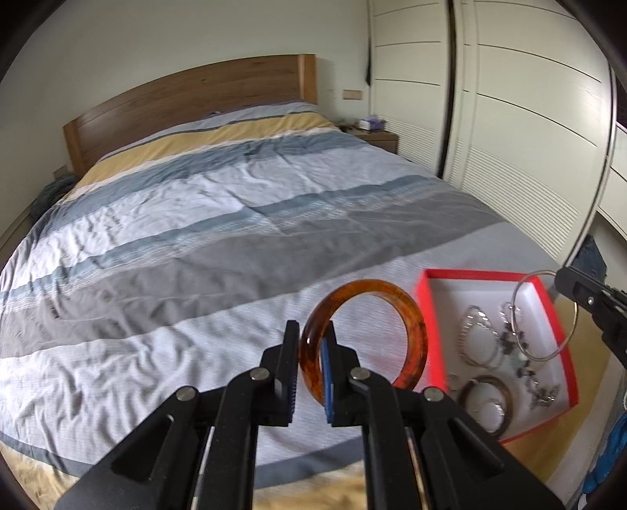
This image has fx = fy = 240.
<question>Is it the case that the point at (404, 162) lies farther from the camera than the bed at (235, 220)?
[a] No
[b] Yes</question>
<answer>[b]</answer>
<question>Which is closer to where the photo was taken from, the red box at (424, 298) or the point at (166, 254)?
[a] the point at (166, 254)
[b] the red box at (424, 298)</question>
<answer>[b]</answer>
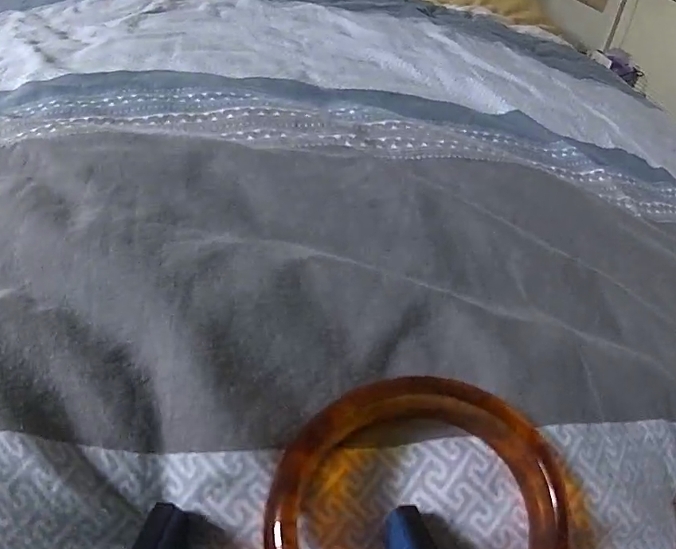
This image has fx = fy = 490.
<question>Is it the case that the point at (334, 421) lies farther from the camera than the point at (150, 167)?
[a] No
[b] Yes</question>
<answer>[a]</answer>
<question>Which is closer to where the photo was taken from, the bed at (216, 212) or the point at (162, 154)?
[a] the bed at (216, 212)
[b] the point at (162, 154)</question>
<answer>[a]</answer>
